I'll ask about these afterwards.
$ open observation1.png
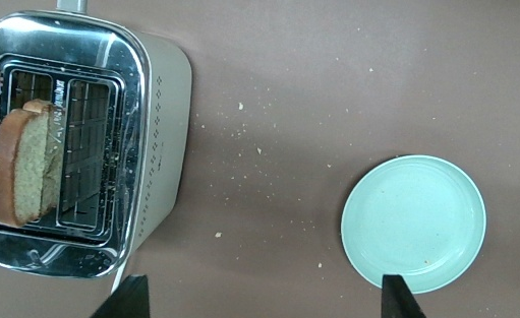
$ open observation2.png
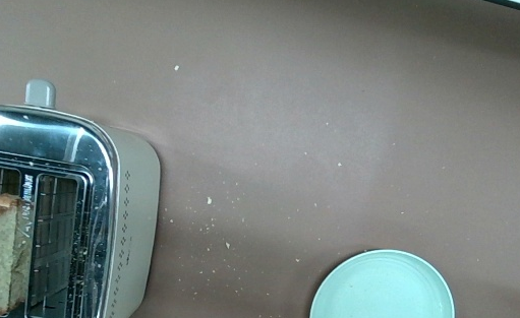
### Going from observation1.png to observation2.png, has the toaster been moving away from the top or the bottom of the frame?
the top

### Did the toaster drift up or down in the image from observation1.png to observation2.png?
down

